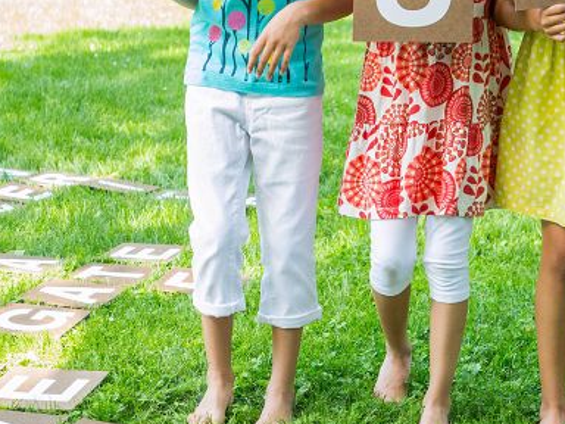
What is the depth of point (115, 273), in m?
4.668
